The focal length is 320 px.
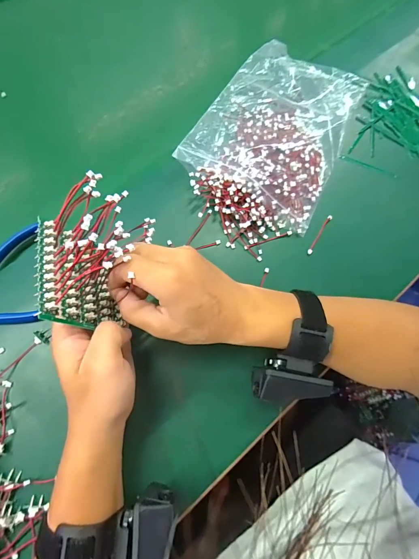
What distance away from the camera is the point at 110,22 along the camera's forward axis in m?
0.874

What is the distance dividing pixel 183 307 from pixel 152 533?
0.164m

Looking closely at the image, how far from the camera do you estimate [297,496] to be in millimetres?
408

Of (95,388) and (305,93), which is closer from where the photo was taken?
(95,388)

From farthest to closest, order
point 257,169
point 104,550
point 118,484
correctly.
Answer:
point 257,169 → point 118,484 → point 104,550

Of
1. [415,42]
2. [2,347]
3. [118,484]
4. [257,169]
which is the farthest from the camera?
[415,42]

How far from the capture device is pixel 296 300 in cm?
27.9

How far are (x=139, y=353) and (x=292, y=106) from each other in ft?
1.186

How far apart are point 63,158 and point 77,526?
97.0cm

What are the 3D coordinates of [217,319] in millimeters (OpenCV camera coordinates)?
(7, 31, 249)

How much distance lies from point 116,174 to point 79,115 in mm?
204

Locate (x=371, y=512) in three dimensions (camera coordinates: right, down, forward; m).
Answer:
(0.200, 0.287, 0.392)

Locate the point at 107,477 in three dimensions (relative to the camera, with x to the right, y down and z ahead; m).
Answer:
(-0.077, 0.148, 0.238)

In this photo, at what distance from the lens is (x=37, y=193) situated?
0.929 meters

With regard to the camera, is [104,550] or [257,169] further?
[257,169]

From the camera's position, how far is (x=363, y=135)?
414 millimetres

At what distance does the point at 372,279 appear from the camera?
37.3 cm

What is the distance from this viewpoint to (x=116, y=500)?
24.5cm

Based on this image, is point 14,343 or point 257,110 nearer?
point 14,343

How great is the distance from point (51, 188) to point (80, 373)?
0.887m

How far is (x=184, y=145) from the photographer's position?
35.8cm

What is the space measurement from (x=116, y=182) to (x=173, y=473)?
998 mm

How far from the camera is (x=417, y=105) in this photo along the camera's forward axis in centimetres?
43.8
